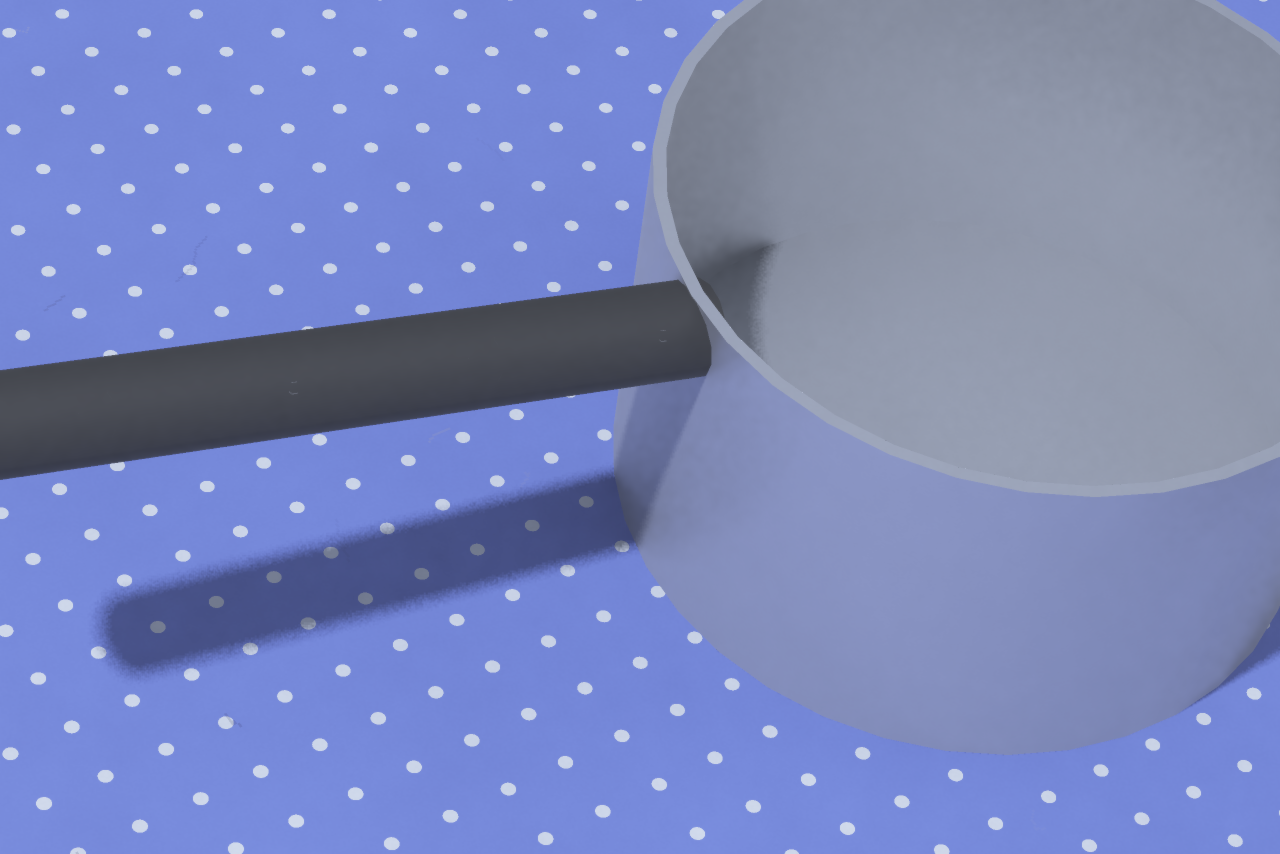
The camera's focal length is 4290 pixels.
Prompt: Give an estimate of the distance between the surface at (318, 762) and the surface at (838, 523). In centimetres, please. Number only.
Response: 12.7

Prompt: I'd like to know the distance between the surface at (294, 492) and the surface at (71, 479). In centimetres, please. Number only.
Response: 5.1

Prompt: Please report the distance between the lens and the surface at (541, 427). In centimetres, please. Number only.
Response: 101.6

